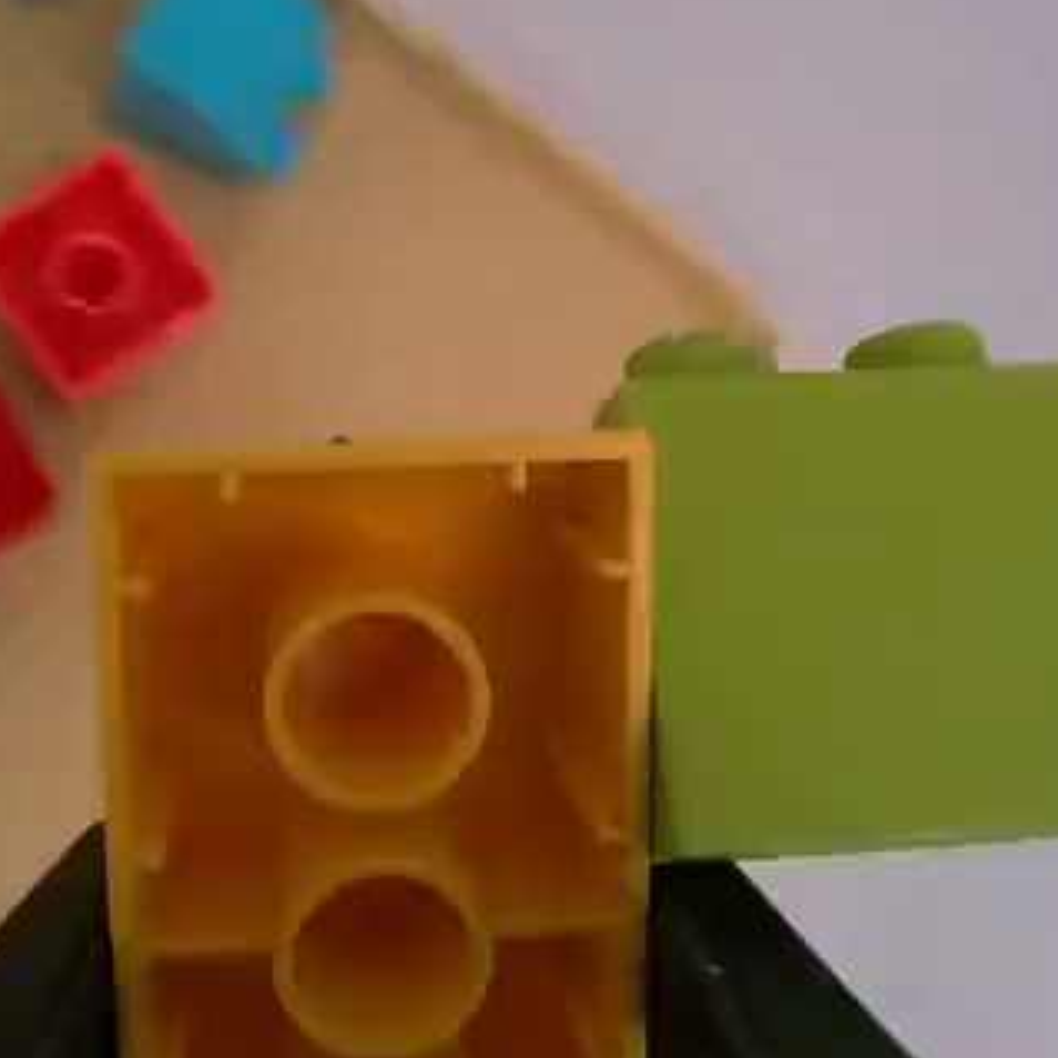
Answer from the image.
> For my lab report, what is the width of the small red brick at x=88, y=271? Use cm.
~3.2cm.
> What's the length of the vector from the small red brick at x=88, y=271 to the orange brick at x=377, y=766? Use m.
~0.155m.
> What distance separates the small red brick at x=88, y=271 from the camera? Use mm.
~218mm.
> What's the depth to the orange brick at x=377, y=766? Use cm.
~7.8cm.
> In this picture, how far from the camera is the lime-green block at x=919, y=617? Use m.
~0.079m.
